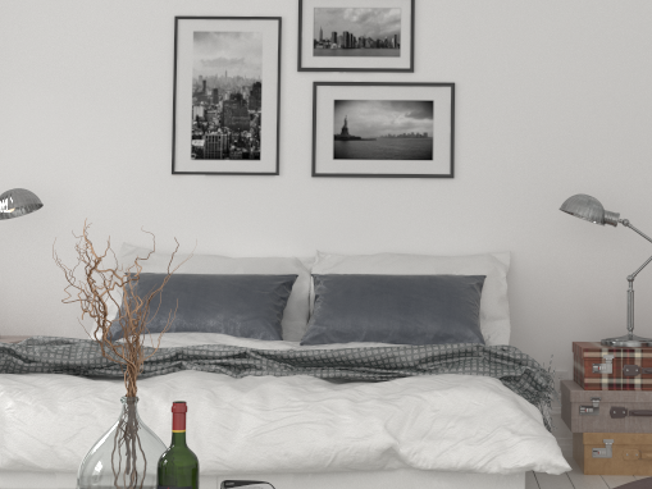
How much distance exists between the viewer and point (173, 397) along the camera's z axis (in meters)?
3.55

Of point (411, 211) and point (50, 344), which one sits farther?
point (411, 211)

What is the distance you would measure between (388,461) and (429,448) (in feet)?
0.46

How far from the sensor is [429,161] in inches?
225

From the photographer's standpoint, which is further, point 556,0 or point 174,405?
point 556,0

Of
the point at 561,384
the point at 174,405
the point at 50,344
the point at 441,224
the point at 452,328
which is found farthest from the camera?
the point at 441,224

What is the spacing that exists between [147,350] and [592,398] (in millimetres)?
1958

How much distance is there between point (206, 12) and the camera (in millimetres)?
5878

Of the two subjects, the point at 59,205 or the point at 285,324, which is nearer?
the point at 285,324

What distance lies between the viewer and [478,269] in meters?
5.43

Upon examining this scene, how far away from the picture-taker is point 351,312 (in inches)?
200

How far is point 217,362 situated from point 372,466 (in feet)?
2.59

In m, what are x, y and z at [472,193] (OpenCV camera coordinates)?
(0.74, -0.26, 5.70)

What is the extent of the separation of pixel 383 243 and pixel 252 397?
7.65 ft

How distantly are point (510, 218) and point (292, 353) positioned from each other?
210 centimetres

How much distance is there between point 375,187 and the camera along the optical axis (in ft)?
18.9

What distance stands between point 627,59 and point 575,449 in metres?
1.97

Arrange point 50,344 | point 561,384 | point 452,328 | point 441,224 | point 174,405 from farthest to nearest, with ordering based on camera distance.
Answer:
point 441,224 → point 561,384 → point 452,328 → point 50,344 → point 174,405

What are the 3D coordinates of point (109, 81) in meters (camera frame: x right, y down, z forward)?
(-1.10, -0.83, 5.93)

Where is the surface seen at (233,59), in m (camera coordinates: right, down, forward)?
(-0.46, -0.94, 5.85)

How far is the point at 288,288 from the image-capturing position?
5391 mm

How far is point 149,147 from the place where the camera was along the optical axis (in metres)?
5.89

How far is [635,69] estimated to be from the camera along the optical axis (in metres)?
5.61
